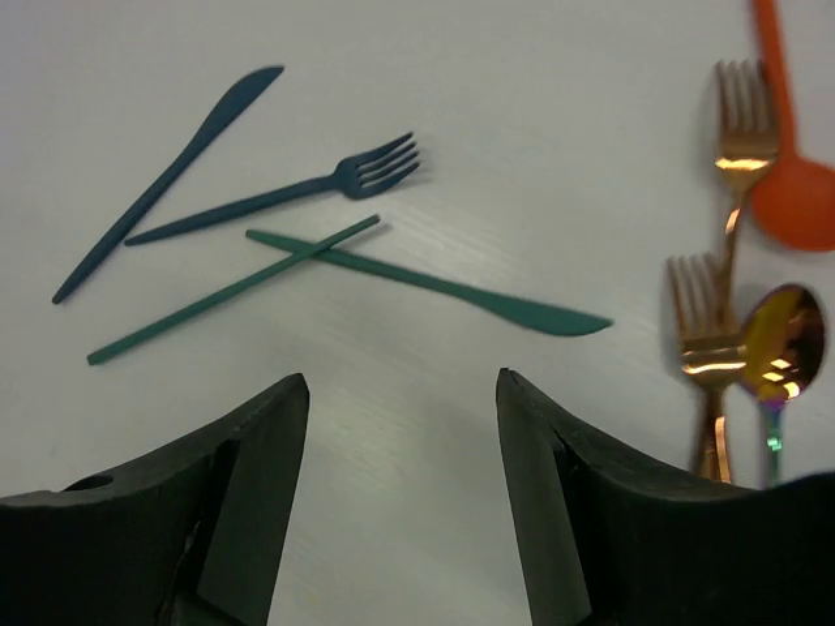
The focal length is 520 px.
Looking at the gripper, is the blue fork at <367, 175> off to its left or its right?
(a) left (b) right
(a) left
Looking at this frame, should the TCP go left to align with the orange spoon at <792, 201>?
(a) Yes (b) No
(b) No
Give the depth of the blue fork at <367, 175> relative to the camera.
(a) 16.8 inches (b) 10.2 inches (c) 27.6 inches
(b) 10.2 inches
